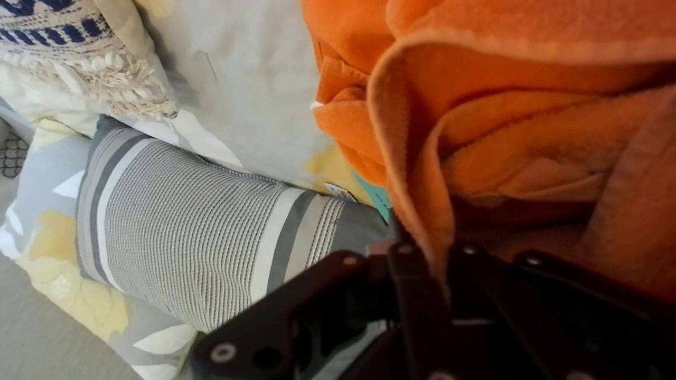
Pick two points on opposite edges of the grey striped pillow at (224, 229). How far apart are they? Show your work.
Real size: about 23.7 cm
Edge pixels: (192, 325), (243, 174)
Size in the image = sqrt((243 - 192)^2 + (325 - 174)^2) = 159 px
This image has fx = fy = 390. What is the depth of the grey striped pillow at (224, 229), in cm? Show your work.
Depth = focal length * real size / size in the image = 390 * 23.7 / 159 = 58.1 cm
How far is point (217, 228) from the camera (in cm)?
54.3
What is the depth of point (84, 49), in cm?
39.9
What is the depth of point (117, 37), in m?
0.401
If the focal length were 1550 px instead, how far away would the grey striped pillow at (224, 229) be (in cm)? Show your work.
Depth = focal length * real size / size in the image = 1550 * 23.7 / 159 = 231.0 cm
